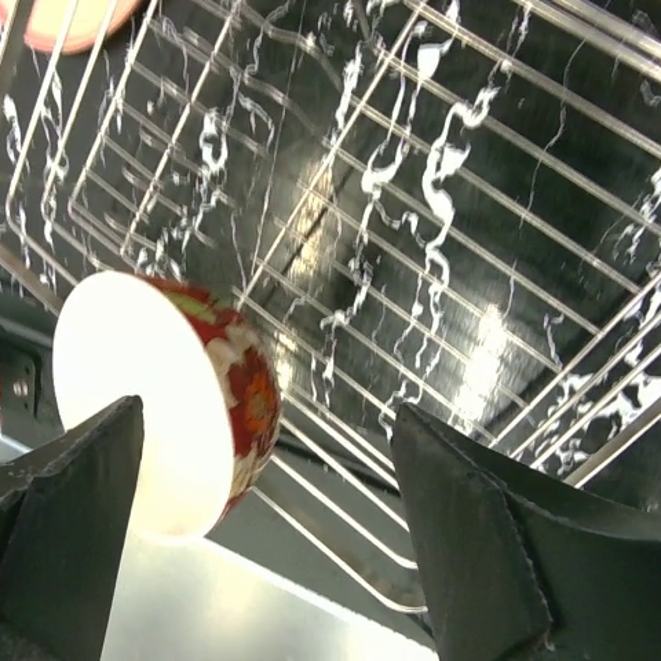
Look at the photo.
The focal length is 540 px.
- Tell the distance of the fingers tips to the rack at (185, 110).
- Roughly 32.5 cm
